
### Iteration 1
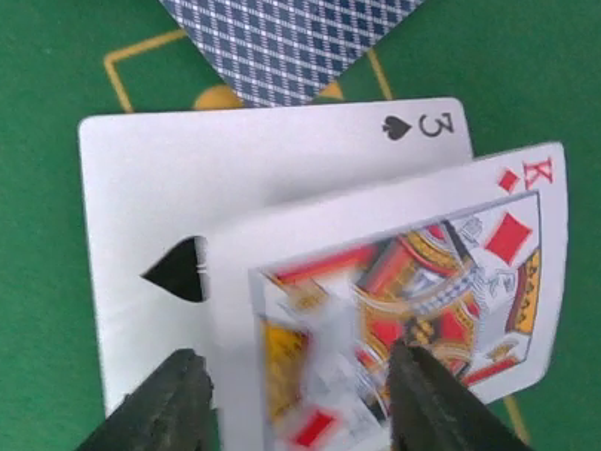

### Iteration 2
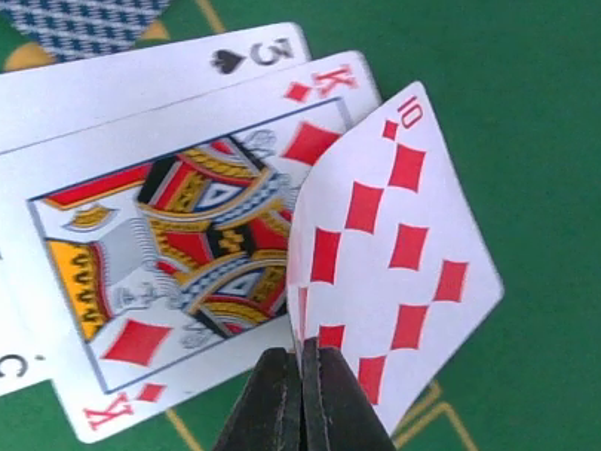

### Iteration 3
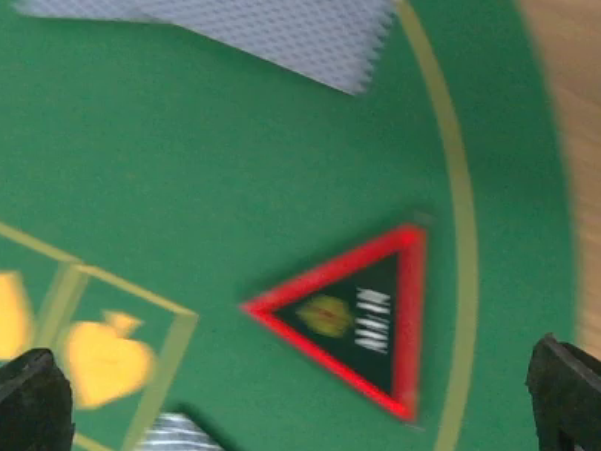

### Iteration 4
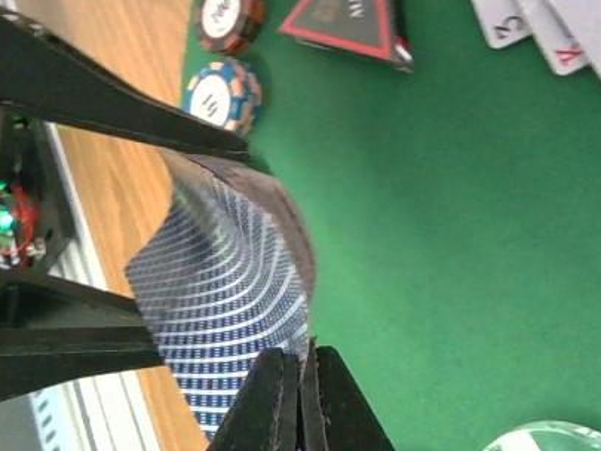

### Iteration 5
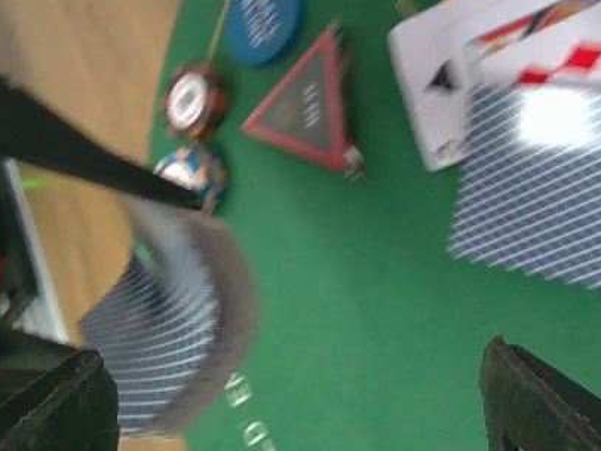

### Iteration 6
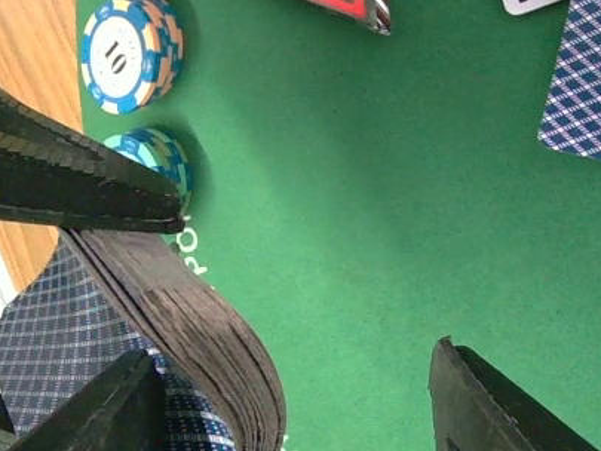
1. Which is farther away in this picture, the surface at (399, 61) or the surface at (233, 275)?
surface at (233, 275)
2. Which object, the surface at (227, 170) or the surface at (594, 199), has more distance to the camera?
surface at (227, 170)
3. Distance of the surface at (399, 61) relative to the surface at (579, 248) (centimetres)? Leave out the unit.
6.8
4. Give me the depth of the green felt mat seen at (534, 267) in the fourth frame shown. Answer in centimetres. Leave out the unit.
18.7
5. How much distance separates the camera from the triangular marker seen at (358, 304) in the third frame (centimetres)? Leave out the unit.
18.5
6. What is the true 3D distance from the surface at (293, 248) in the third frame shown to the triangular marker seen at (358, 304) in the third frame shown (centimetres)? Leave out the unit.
2.9
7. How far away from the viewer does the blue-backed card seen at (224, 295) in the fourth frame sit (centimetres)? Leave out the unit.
13.1
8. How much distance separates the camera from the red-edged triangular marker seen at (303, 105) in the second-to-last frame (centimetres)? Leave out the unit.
24.9
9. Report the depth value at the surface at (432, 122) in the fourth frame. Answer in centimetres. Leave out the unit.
21.0
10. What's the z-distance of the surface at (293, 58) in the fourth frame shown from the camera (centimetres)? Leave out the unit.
25.6
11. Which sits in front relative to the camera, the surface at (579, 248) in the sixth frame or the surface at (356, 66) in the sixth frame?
surface at (579, 248) in the sixth frame
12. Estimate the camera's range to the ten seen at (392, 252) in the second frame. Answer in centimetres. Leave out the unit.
13.4
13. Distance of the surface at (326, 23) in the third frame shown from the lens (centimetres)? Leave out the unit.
19.5
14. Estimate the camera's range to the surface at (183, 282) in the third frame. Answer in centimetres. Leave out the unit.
20.0
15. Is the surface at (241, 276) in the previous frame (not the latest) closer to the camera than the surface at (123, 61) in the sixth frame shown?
yes
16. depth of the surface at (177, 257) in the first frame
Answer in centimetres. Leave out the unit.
11.4
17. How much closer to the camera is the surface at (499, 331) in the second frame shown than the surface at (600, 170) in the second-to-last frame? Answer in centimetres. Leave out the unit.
3.0
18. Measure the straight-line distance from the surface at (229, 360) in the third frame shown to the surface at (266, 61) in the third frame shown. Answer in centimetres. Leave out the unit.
10.3
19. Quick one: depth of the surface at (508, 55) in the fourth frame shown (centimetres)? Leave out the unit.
19.1
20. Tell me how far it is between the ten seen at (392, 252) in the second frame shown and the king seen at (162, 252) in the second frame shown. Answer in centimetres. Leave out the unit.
5.1
